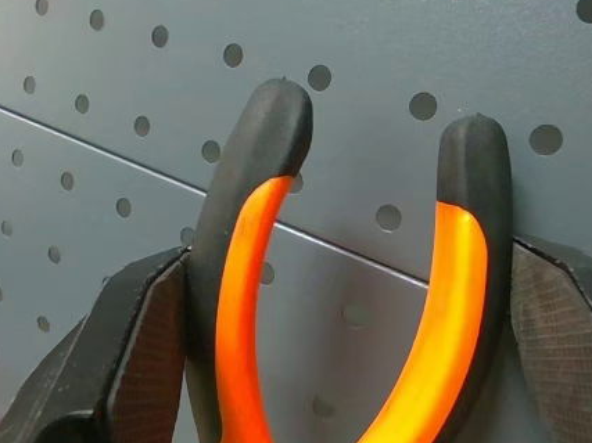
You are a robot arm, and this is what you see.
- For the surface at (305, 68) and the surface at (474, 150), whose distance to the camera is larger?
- the surface at (305, 68)
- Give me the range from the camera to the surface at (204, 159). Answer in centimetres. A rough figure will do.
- 14 centimeters
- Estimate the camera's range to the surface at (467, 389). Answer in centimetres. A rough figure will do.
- 9 centimeters
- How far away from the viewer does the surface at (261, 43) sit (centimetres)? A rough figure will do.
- 13 centimeters
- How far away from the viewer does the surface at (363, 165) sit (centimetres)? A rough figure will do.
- 12 centimeters
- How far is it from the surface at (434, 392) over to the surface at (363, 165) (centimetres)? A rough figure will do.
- 5 centimeters
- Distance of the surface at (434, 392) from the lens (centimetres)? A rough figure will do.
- 9 centimeters
